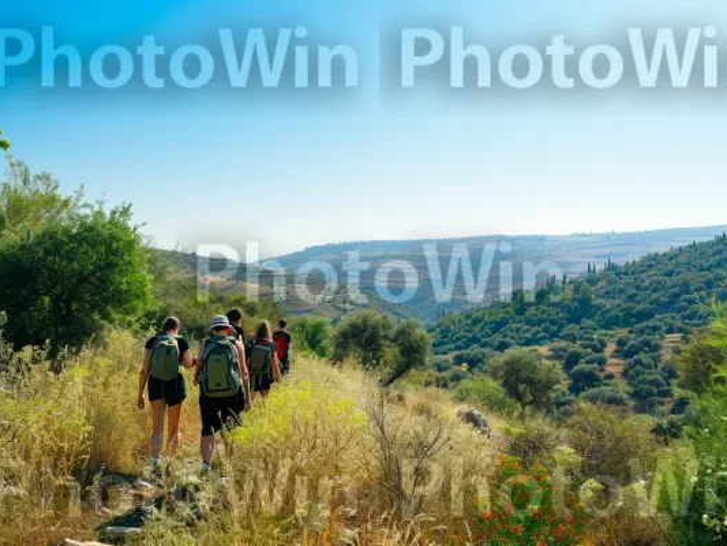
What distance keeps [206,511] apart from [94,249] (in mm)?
11500

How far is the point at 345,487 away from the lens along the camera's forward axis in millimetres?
5592

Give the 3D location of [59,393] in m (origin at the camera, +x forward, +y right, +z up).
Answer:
(6.39, -3.27, -1.30)

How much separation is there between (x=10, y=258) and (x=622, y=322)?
7469cm

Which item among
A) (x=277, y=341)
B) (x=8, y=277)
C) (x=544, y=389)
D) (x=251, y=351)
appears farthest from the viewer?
(x=544, y=389)

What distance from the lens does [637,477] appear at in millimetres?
8403

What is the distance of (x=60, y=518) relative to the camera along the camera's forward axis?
207 inches

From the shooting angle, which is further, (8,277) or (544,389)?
(544,389)

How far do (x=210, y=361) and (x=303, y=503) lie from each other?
2468 mm

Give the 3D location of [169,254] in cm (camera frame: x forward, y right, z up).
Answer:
(2869, -939, 89)

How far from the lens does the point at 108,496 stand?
6.05 metres

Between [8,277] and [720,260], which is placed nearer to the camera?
[8,277]

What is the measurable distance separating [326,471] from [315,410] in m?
0.59

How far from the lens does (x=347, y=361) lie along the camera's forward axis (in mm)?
25309

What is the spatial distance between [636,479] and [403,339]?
26.2m

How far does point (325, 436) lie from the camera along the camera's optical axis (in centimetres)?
561

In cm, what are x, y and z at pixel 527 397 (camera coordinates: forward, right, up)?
(3531, 994, -759)

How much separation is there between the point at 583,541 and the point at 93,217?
531 inches

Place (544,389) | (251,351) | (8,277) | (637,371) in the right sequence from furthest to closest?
1. (637,371)
2. (544,389)
3. (8,277)
4. (251,351)

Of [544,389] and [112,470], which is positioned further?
[544,389]

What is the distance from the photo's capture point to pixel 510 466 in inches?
235

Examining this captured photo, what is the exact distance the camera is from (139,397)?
7252mm

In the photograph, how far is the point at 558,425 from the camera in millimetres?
11028
